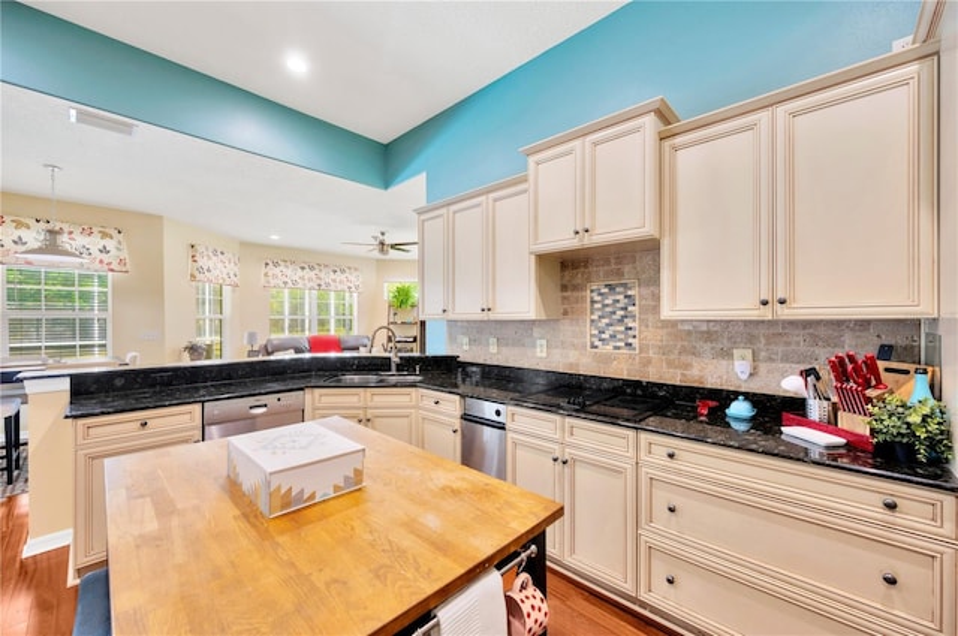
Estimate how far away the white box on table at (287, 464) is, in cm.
108.1
